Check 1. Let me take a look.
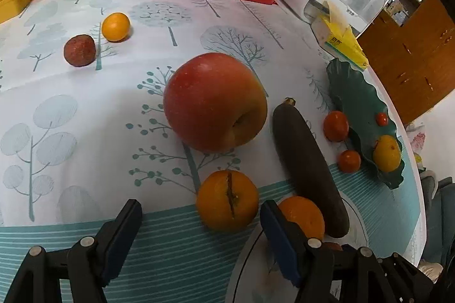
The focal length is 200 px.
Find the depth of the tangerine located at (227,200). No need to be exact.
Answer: 11 centimeters
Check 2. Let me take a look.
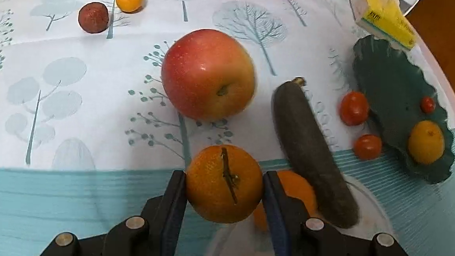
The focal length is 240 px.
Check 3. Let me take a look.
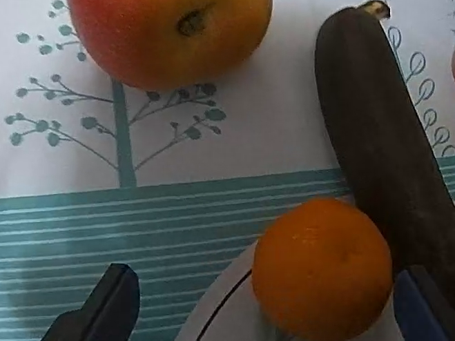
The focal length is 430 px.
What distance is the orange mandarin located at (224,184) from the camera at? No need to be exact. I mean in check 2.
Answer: 10 centimeters
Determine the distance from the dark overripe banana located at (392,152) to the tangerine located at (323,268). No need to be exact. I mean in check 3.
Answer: 5 centimeters
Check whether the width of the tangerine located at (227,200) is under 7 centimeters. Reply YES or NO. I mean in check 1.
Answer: YES
